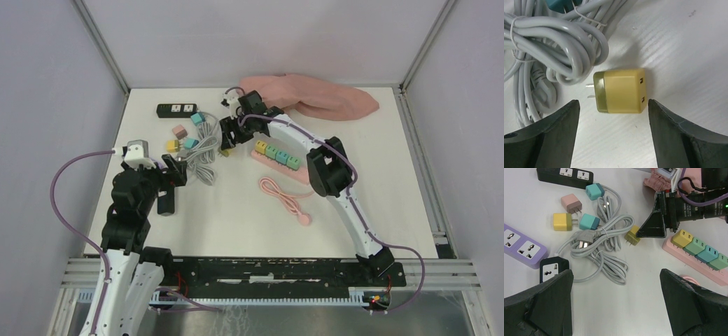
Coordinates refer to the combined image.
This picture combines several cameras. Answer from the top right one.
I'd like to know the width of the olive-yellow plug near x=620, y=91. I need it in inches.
~1.9 inches
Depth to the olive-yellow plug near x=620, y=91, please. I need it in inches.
~6.1 inches
